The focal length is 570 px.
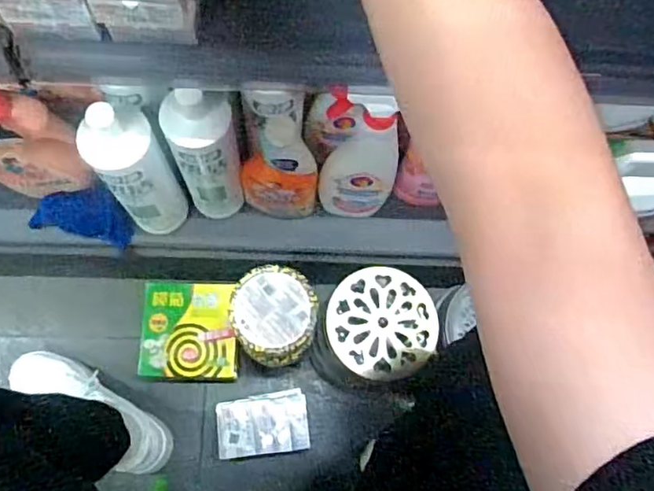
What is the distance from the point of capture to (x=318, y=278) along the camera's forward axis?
0.816 meters

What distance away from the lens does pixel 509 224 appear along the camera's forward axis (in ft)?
0.875

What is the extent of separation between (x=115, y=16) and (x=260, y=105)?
219 mm

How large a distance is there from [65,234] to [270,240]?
276 millimetres

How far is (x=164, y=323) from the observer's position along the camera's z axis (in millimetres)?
834

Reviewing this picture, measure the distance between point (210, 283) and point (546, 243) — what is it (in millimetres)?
656

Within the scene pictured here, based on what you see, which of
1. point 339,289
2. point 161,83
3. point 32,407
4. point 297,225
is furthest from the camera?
point 297,225

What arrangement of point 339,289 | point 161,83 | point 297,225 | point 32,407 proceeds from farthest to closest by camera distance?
point 297,225
point 339,289
point 161,83
point 32,407

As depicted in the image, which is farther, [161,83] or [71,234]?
[71,234]

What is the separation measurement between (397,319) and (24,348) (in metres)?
0.600

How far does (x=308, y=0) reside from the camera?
57.6cm

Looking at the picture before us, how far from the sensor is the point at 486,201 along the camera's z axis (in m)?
0.273

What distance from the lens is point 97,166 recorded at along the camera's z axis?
56.6 centimetres

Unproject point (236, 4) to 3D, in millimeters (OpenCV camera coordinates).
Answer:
(-93, -249, 586)

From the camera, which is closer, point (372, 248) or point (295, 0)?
point (295, 0)

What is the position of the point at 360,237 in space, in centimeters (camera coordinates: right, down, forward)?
(4.5, -1.1, 78.9)

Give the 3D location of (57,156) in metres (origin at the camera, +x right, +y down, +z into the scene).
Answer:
(-0.328, -0.108, 0.681)

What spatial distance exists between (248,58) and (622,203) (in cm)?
44.5

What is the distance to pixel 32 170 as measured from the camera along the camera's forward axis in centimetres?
69.3

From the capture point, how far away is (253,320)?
667 millimetres

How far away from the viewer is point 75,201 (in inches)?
29.64

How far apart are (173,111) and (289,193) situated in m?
0.182
